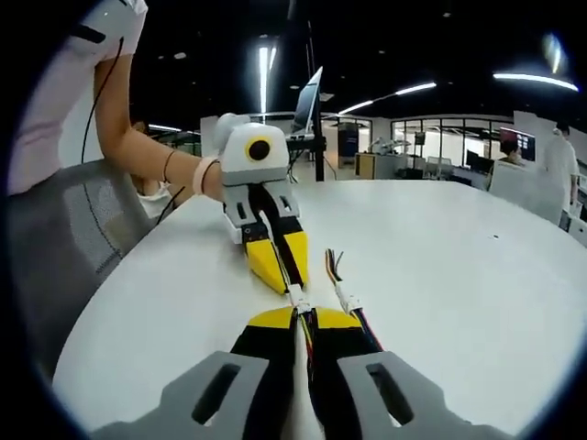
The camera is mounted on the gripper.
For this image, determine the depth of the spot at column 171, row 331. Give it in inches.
4.3 inches
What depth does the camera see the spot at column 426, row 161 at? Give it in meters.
4.117 meters
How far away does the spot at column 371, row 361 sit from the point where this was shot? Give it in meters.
0.053 meters
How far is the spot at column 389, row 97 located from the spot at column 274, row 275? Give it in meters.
5.827 meters
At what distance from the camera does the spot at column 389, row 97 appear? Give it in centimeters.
408.3 centimeters
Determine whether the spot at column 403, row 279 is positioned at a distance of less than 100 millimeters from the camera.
No
